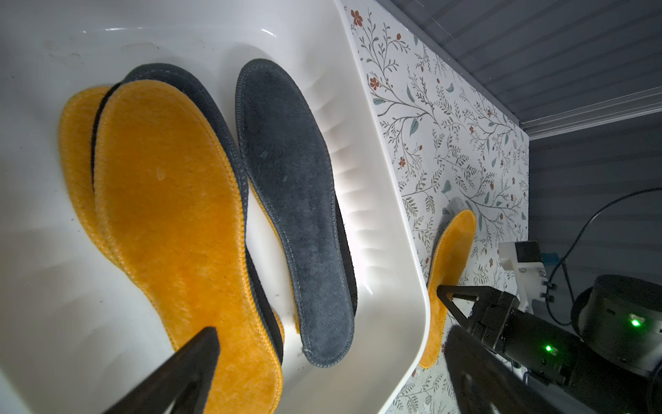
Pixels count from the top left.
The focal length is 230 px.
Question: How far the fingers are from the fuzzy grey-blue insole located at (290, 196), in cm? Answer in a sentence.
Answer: It's 12.5cm.

